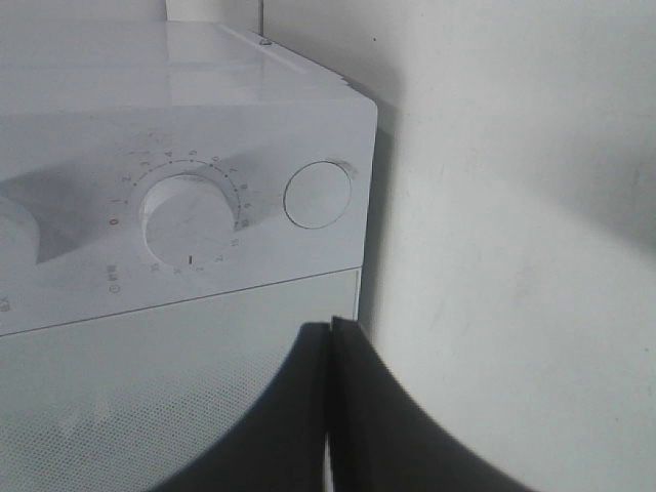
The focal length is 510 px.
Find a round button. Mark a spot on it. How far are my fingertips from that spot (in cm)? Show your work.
Where the fingertips would meet: pixel (328, 359), depth ≈ 12.0 cm
Round button: pixel (318, 195), depth ≈ 24.5 cm
Forward = object depth − fingertip depth = 24.5 − 12.0 = 12.5 cm
Right of the fingertips ≈ -0.5 cm
Down from the fingertips ≈ -4.6 cm
Total distance = √(forward² + right² + down²) = √(12.5² + (-0.5)² + (-4.6)²) = 13.3 cm
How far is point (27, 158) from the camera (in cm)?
19.1
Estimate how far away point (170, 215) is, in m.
0.204
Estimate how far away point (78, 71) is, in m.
0.248
